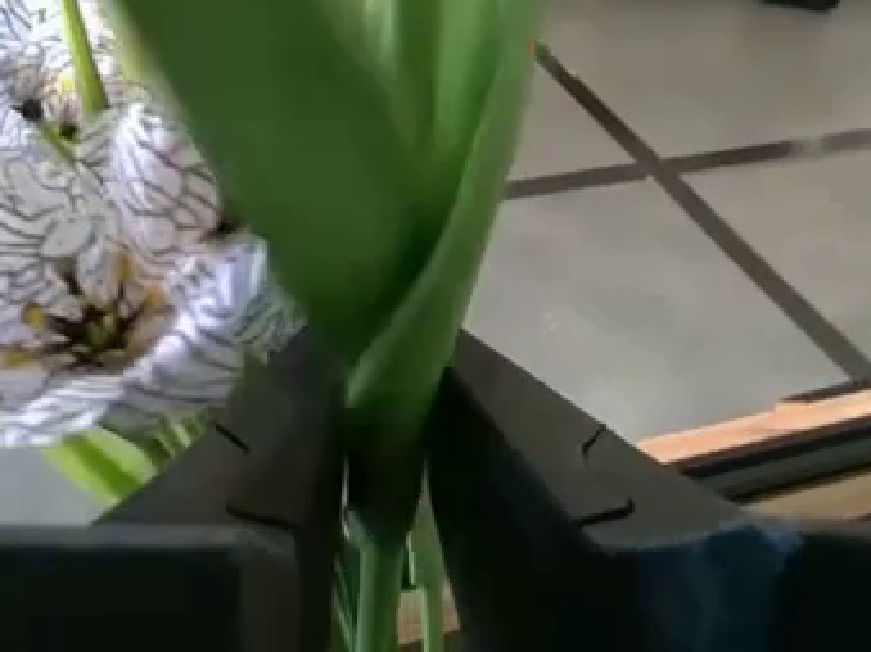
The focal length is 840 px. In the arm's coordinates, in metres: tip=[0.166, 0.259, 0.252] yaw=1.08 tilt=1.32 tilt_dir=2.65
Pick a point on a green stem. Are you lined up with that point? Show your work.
Green stem: at (384, 391)
Going straight down, the gripper lands at: (390, 365)
Gap right in the image: about -0.003 m
Gap up in the image: about -0.018 m
Image right, in the arm's axes = (cos(yaw), sin(yaw)) = (cos(1.08), sin(1.08)) = (0.471, 0.882)
Image up, in the arm's axes = (-sin(yaw), cos(yaw)) = (-0.882, 0.471)
Move = gap right * image right + gap up * image up = -0.003 * (0.471, 0.882) + (-0.018) * (-0.882, 0.471) = (0.014, -0.011) m
Goal = tip + move = (0.166, 0.259) + (0.014, -0.011) = (0.180, 0.248) m
Length of the move = sqrt(0.014^2 + (-0.011)^2) = 0.018 m
Lined up (within 0.02 m)? 0.018 < 0.02, so yes
